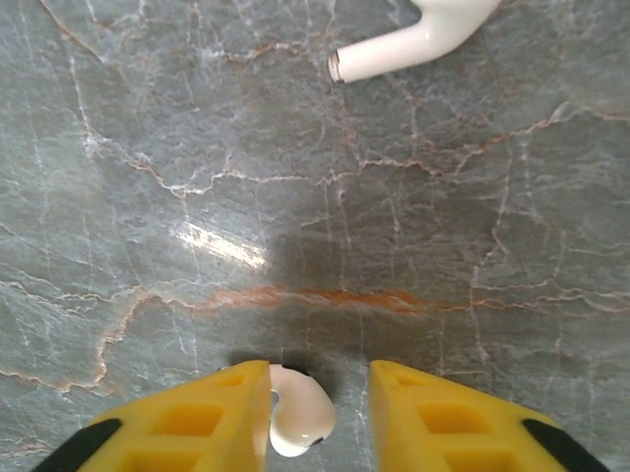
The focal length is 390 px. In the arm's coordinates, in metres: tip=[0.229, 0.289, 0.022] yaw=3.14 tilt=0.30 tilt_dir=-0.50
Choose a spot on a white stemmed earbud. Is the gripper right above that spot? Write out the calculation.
White stemmed earbud: pixel (302, 415)
Spot straight below the gripper: (326, 362)
Error right in the image ≈ -0.004 m
Error up in the image ≈ -0.009 m
Image right, in the arm's axes = (cos(yaw), sin(yaw)) = (cos(3.14), sin(3.14)) = (-1.000, 0.002)
Image up, in the arm's axes = (-sin(yaw), cos(yaw)) = (-0.002, -1.000)
Move = error right × image right + error up × image up = -0.004 × (-1.000, 0.002) + (-0.009) × (-0.002, -1.000) = (0.004, 0.009) m
New position = tip + move = (0.229, 0.289) + (0.004, 0.009) = (0.233, 0.298) m
Length of the move = √(0.004² + 0.009²) = 0.010 m
Lined up (within 0.02 m)? 0.010 < 0.02, so yes
